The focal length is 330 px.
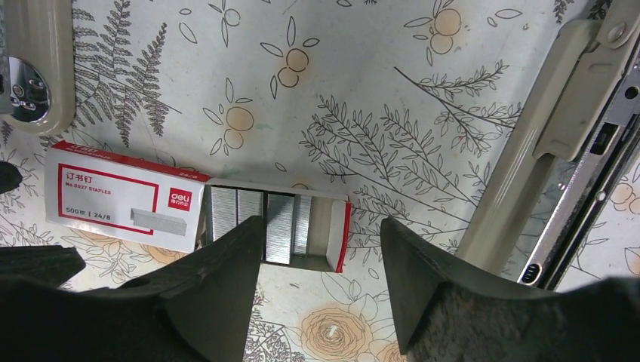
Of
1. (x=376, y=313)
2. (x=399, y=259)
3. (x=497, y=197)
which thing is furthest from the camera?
(x=376, y=313)

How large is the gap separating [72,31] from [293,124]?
0.105m

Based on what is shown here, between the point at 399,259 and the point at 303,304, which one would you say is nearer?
the point at 399,259

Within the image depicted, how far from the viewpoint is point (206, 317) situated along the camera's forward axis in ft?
0.259

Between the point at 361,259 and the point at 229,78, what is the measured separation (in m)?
0.105

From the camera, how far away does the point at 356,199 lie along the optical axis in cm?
15.4

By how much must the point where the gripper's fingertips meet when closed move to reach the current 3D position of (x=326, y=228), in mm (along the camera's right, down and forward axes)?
(2, 2, 2)

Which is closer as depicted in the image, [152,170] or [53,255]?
[53,255]

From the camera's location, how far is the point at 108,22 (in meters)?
0.139

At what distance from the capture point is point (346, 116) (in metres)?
0.141

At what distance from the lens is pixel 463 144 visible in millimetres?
140

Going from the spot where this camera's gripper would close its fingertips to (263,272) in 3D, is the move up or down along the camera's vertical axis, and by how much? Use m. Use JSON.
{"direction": "down", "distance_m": 0.029}

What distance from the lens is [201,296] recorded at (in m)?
0.075

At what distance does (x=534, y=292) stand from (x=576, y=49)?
0.100 meters

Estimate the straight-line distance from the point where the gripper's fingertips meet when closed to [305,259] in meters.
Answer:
0.022

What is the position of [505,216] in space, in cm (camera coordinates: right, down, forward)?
(7.8, 1.3, 13.9)

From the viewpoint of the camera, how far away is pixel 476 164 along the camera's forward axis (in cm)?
14.2

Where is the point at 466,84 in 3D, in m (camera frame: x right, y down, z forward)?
(0.058, -0.041, 0.132)

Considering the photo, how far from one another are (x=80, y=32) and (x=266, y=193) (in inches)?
4.23

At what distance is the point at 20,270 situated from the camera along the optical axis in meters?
0.113

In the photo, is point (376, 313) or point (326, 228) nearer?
point (326, 228)

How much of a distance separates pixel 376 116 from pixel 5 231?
0.216 m

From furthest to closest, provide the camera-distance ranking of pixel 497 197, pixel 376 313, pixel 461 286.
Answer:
pixel 376 313, pixel 497 197, pixel 461 286

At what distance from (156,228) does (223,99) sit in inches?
2.72

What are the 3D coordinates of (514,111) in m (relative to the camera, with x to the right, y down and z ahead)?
(0.078, -0.030, 0.133)

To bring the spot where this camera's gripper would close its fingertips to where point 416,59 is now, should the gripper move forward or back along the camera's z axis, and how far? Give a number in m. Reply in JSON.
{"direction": "back", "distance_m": 0.019}

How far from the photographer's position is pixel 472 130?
137 mm
